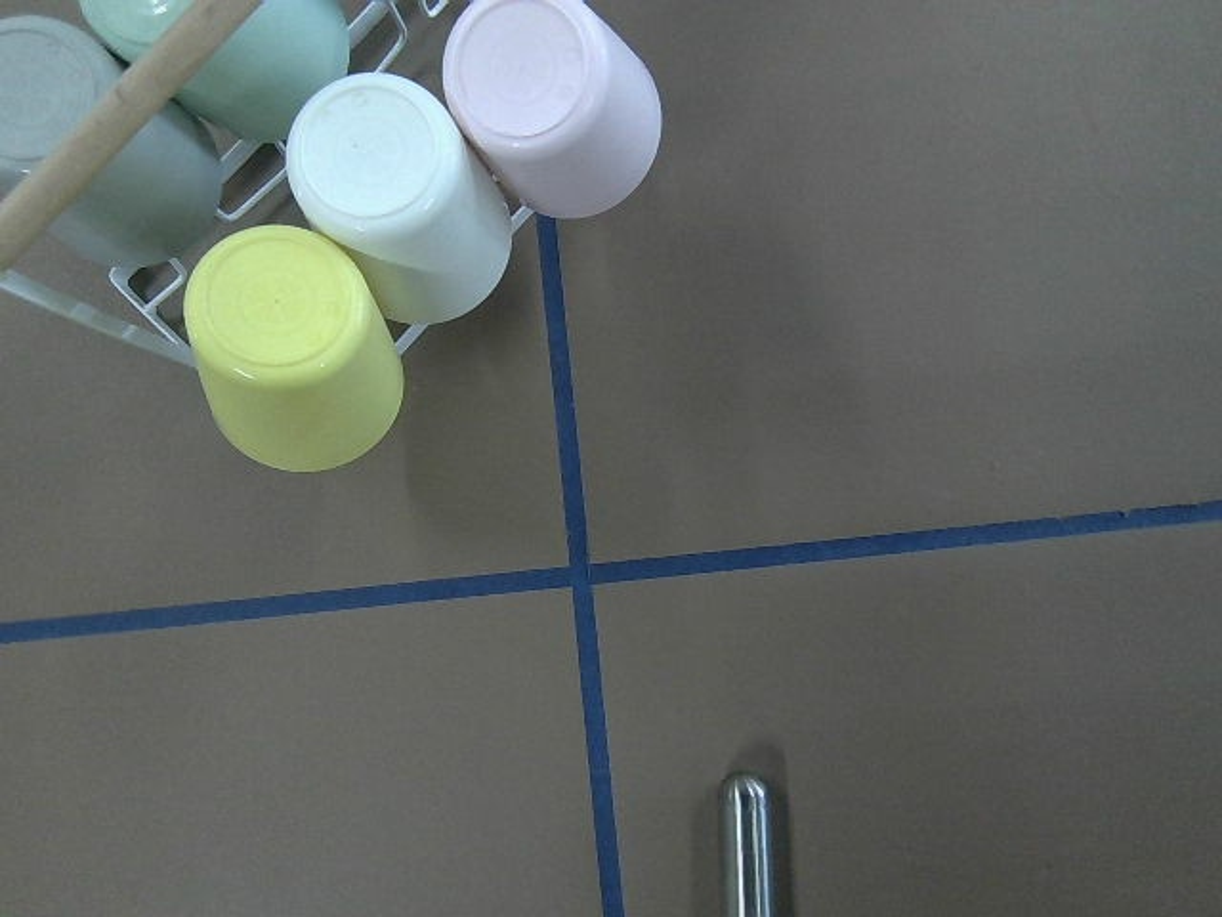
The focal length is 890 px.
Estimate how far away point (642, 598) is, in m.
0.428
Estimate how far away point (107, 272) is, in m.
0.446
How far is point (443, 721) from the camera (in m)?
0.424
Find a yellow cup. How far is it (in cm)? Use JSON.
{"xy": [298, 363], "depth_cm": 28.5}
